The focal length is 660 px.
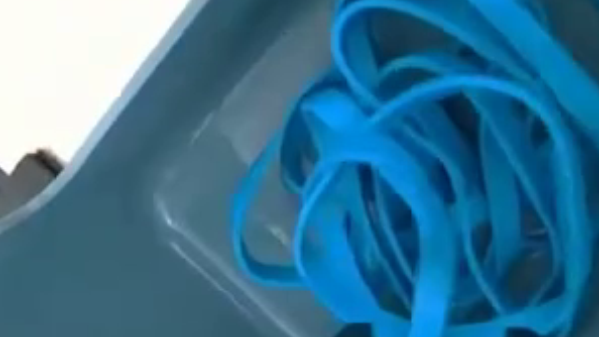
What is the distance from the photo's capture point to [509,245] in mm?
128

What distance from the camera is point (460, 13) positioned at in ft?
0.389

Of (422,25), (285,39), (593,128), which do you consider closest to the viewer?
(593,128)

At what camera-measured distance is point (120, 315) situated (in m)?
0.165

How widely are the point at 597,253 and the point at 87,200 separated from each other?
11.6 centimetres

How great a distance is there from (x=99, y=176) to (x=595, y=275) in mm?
112

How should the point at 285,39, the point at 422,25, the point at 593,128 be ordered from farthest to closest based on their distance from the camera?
the point at 285,39, the point at 422,25, the point at 593,128

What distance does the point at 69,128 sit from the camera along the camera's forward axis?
0.623 feet

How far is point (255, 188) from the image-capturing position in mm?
167

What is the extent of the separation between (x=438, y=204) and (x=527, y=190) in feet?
0.058

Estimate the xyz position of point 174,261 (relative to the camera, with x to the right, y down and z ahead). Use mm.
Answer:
(-33, 25, 181)

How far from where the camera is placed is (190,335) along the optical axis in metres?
0.174

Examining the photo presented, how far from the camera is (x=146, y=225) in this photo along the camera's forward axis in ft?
0.585

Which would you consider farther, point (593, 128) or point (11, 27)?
point (11, 27)

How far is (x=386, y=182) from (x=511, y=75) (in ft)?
0.106

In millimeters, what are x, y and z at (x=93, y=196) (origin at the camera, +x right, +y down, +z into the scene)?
(-48, 7, 161)

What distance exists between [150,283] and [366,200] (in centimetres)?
6.6

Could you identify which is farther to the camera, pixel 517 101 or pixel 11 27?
pixel 11 27

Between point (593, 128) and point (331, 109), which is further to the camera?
point (331, 109)

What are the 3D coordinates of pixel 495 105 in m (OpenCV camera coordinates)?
(0.037, -0.012, 0.121)

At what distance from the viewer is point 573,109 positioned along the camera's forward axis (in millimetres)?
112

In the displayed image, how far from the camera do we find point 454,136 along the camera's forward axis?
0.423 feet

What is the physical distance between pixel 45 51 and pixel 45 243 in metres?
0.056
